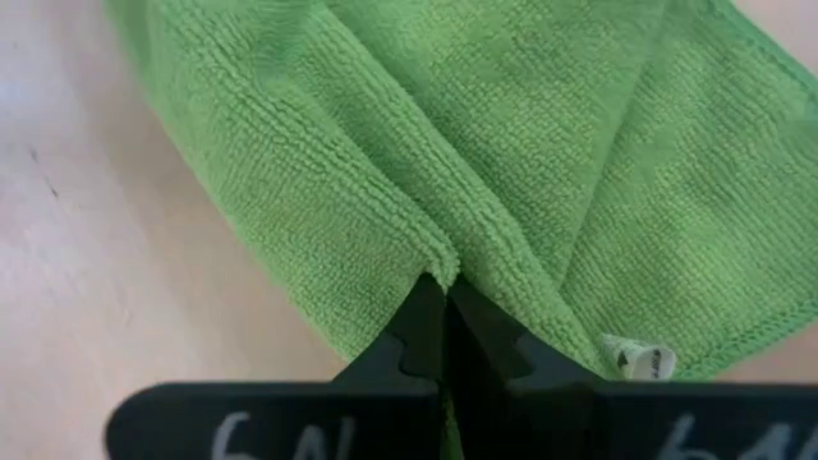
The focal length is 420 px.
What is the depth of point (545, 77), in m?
0.111
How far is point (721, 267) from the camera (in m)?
0.109
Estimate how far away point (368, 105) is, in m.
0.110
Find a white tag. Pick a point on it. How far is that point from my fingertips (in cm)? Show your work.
Where the fingertips would meet: pixel (450, 302), depth ~ 10.9 cm
White tag: pixel (643, 359), depth ~ 11.1 cm
Ahead = object depth - fingertip depth = 11.1 - 10.9 = 0.2 cm
Right of the fingertips ~ 5.3 cm
Down from the fingertips ~ 1.6 cm
Straight-line distance = sqrt(ahead**2 + right**2 + down**2) = sqrt(0.2**2 + 5.3**2 + 1.6**2) = 5.5 cm
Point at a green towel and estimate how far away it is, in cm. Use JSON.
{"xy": [555, 147], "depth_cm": 11.2}
